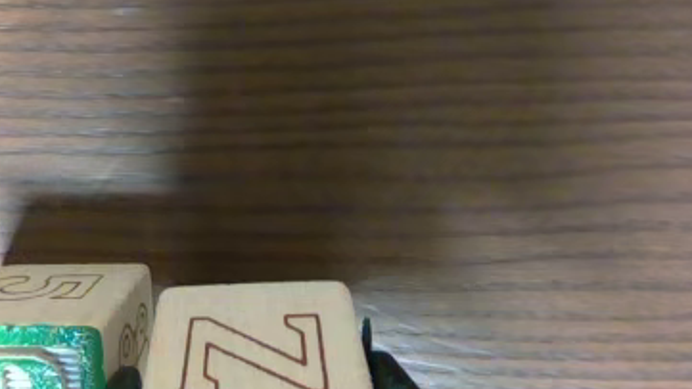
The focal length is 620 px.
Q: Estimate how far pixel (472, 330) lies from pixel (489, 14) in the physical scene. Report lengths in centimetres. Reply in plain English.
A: 5.7 centimeters or so.
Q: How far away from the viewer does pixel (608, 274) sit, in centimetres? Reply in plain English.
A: Approximately 12.1 centimeters.
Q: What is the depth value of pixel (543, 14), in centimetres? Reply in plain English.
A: 11.2 centimeters from the camera.
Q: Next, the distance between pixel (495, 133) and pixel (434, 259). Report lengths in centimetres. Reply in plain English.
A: Around 2.5 centimeters, point to point.
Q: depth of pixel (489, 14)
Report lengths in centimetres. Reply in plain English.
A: I'd estimate 11.1 centimeters.
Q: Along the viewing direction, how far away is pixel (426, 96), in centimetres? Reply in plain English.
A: Approximately 11.3 centimeters.
